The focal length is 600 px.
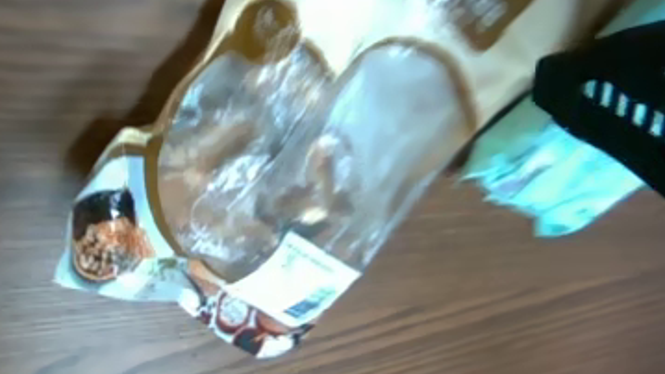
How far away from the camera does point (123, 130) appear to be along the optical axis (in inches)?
8.54

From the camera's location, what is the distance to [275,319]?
0.25 meters

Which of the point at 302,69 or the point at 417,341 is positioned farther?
the point at 417,341

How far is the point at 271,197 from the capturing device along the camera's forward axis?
0.22 m

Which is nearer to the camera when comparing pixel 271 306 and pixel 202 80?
pixel 202 80

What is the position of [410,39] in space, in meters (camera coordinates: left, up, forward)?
(-0.027, 0.053, 0.225)

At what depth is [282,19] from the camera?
20.0 cm

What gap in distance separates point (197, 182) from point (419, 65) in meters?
0.09

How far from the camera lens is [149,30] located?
204 millimetres

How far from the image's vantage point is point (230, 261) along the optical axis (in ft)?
0.73

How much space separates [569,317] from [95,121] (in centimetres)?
30.7

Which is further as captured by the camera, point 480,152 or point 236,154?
point 480,152

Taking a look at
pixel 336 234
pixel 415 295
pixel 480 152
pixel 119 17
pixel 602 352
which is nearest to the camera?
pixel 119 17

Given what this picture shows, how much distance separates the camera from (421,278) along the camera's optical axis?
1.048 ft

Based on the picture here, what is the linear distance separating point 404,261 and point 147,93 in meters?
0.16

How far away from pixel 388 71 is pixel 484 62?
0.04m

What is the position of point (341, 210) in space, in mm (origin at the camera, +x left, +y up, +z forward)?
(-3, -9, 240)

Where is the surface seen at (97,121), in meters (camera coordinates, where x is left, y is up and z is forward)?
(0.086, 0.024, 0.211)

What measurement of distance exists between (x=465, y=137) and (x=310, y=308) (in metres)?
0.10

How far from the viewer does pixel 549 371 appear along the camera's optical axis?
1.339ft

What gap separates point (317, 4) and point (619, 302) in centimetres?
30.2

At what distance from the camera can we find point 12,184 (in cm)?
20.8

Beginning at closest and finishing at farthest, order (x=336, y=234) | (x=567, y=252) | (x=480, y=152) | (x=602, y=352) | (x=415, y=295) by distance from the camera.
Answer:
(x=336, y=234) → (x=480, y=152) → (x=415, y=295) → (x=567, y=252) → (x=602, y=352)
